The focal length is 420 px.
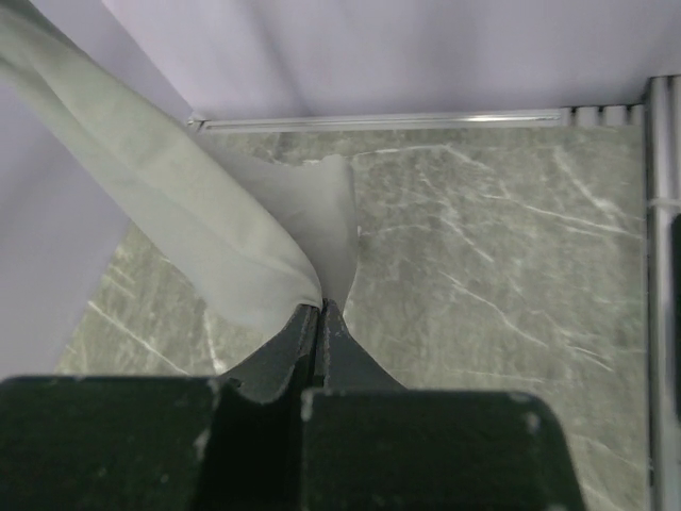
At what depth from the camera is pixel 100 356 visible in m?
0.575

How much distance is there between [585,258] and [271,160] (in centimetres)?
44.3

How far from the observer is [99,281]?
2.106ft

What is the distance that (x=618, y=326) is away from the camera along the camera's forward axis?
38.7 cm

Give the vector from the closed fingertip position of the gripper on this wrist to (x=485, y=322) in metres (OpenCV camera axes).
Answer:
(0.157, 0.048, 0.279)

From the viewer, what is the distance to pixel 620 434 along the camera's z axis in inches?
13.79

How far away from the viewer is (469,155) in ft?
1.729

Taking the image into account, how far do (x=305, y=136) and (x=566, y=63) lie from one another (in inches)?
14.14

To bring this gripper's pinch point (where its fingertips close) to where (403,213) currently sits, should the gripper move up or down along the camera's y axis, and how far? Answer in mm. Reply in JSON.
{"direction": "up", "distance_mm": 73}

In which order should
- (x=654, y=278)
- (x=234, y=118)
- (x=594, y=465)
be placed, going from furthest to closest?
(x=234, y=118), (x=654, y=278), (x=594, y=465)

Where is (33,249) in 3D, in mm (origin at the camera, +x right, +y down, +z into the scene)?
(-414, -12, 558)

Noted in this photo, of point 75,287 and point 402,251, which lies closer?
point 402,251

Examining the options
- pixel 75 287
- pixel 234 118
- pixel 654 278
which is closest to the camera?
pixel 654 278

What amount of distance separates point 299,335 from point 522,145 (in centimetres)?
49.3

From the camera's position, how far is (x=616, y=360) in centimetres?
37.6

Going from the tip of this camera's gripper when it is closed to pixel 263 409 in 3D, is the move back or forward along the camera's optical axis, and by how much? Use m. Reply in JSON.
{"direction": "back", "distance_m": 0.106}

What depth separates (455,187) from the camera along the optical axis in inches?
20.15

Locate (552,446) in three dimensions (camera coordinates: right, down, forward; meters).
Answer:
(0.016, 0.014, 0.030)

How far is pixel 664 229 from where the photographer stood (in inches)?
16.12

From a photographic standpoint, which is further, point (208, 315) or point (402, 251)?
point (208, 315)

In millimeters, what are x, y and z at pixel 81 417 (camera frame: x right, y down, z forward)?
(-20, 12, 32)

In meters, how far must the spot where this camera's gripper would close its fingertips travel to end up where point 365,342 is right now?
0.322

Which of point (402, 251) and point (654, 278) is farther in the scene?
point (402, 251)

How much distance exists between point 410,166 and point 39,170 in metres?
0.498

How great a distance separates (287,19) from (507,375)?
1.671 ft

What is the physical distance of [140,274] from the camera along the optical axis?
62.2 centimetres

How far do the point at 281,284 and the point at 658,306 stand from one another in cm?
38.6
